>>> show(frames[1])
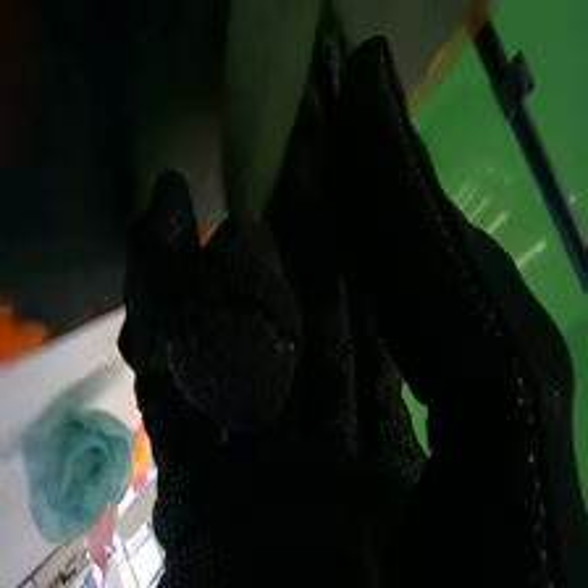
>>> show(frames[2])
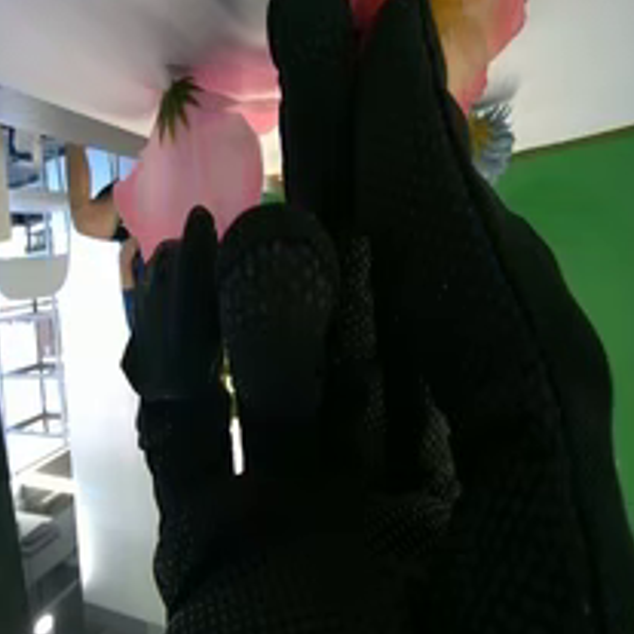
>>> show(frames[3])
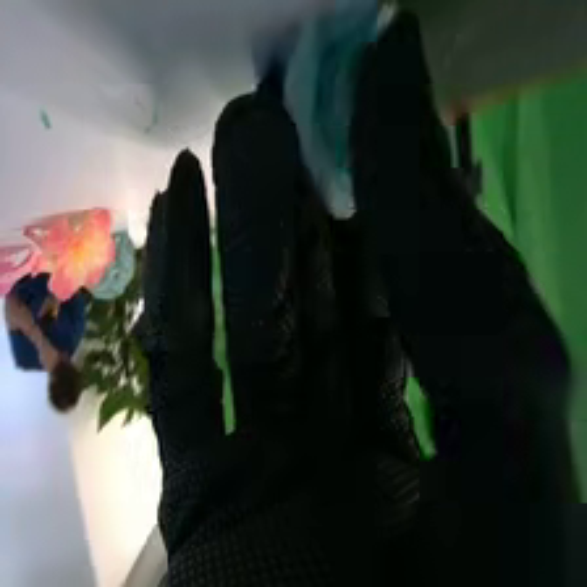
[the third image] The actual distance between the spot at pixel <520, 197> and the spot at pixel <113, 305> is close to 304.4cm.
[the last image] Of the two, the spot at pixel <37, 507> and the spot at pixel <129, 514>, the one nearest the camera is the spot at pixel <37, 507>.
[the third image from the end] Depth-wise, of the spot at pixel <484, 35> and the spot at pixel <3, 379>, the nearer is the spot at pixel <3, 379>.
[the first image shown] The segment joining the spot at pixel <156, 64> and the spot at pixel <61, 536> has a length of 12.4cm.
